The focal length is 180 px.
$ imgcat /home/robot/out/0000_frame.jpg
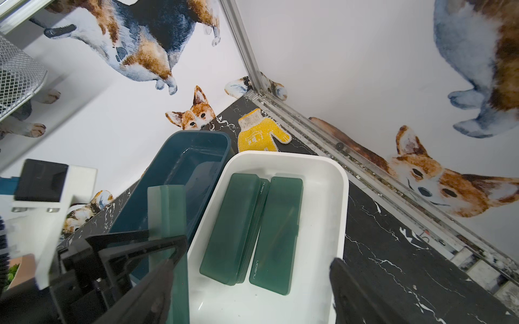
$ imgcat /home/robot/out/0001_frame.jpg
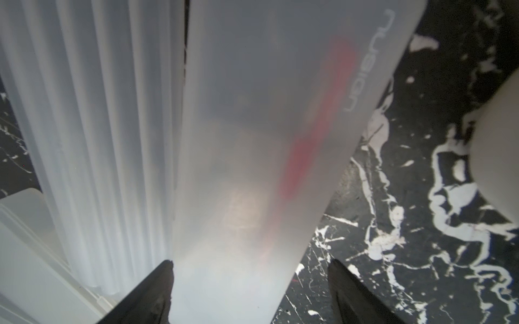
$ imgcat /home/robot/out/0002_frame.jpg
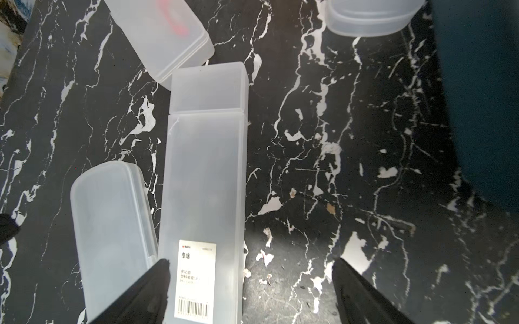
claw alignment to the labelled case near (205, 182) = Left by 0.039 metres / up by 0.009 metres
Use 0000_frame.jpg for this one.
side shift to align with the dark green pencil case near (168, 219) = Left by 0.092 metres
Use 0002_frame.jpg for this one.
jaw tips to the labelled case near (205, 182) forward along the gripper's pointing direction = 0.065 metres
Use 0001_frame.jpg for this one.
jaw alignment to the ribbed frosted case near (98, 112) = Left by 0.084 metres / up by 0.067 metres
